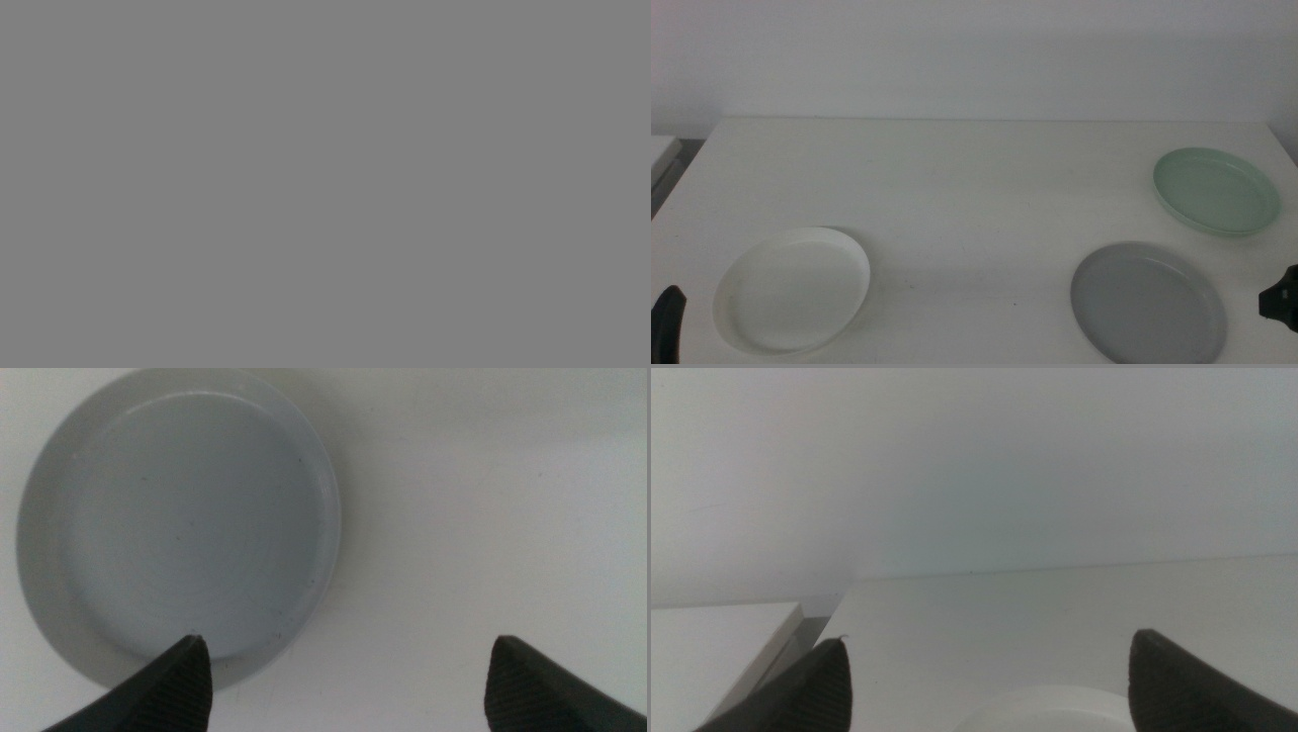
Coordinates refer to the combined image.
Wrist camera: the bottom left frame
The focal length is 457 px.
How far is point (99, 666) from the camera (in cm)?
26.4
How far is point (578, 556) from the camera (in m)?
0.238
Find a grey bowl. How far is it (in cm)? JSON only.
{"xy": [181, 521], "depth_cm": 26.5}
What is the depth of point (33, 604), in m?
0.273
